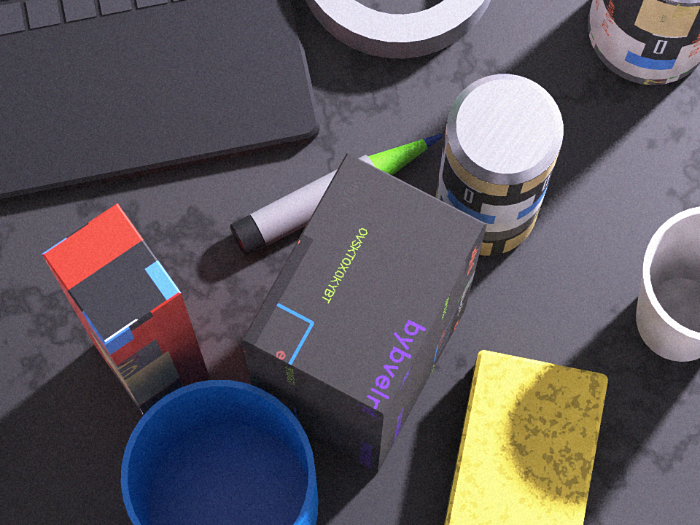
### Determine whether the marker at x=307, y=198 is positioned farther from the camera than the box at x=128, y=308. (yes/no)
Yes.

### Compare the surface at x=588, y=184 with the can at x=500, y=156: which one is closer to the camera?
can at x=500, y=156

### How far away does the surface at x=609, y=31 sit from the point where this was shot? (Unit: centimetres)
100.9

### From where this photo was taken, how far away is the surface at x=216, y=147? (Unit: centimetres)
102.6

### Find the distance between the surface at x=463, y=100 and the camera. (Unit: centimetres)
90.4

